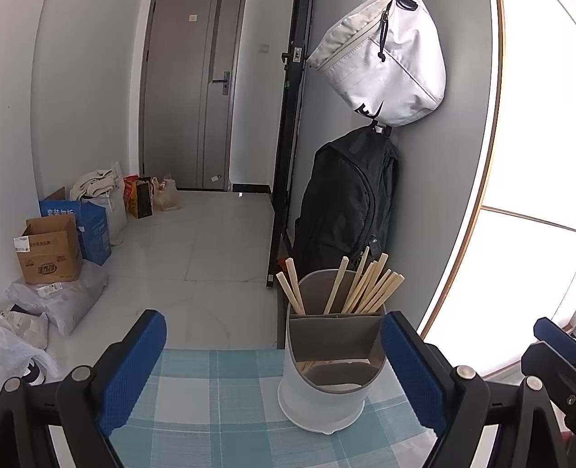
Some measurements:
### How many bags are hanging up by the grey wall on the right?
Two bags are hanging there, one white and one black.

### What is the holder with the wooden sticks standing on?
It's standing on a surface with a pale blue-green checked pattern.

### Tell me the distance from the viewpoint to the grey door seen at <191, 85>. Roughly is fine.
2.06 metres.

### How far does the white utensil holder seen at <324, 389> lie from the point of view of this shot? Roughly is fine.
0.24 metres.

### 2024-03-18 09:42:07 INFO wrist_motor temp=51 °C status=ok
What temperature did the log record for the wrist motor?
51 °C

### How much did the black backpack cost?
The photo can't show what the backpack cost.

